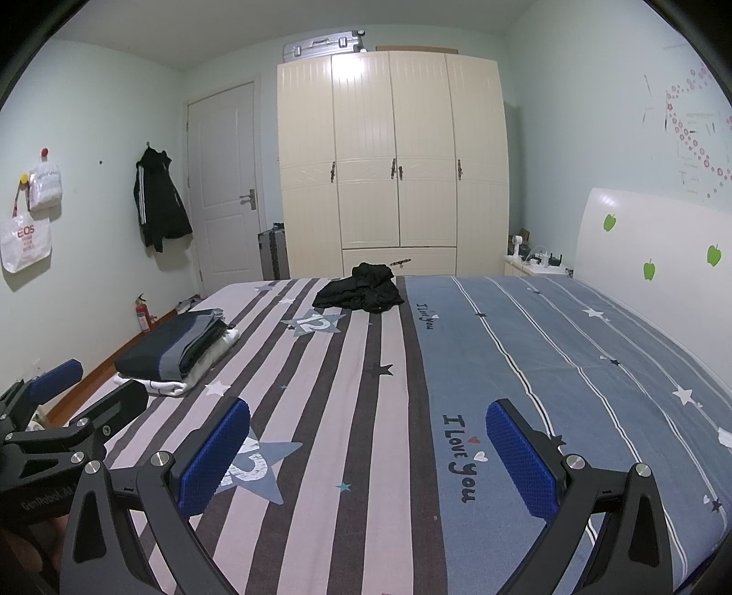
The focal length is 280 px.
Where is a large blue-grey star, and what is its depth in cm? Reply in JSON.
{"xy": [311, 321], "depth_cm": 90.4}
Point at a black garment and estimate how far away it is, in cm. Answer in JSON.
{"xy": [369, 290], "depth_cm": 99.2}
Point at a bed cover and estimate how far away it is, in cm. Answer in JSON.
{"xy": [369, 480], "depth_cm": 36.1}
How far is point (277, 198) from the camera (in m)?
2.225
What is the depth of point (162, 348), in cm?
56.1
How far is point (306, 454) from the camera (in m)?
0.407
